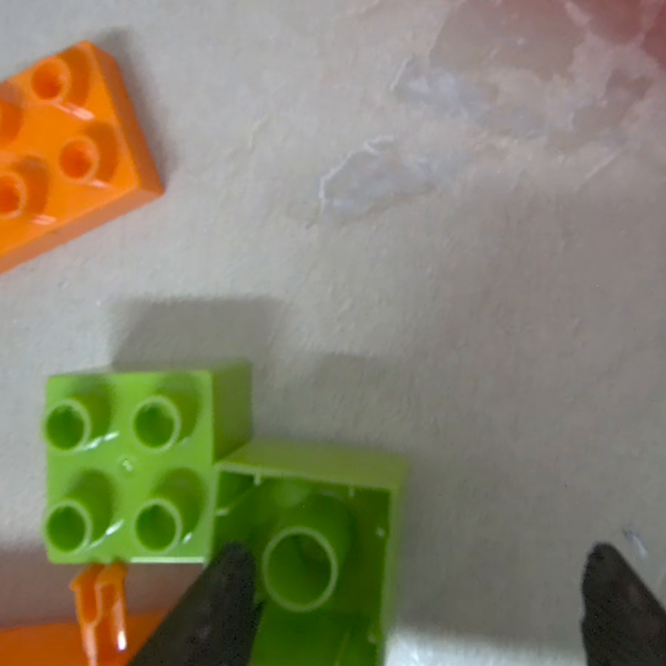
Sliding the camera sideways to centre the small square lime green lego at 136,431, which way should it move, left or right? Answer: Left.
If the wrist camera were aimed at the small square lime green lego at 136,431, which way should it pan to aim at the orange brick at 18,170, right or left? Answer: Left.
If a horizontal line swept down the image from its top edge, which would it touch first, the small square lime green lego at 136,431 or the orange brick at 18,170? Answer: The orange brick.
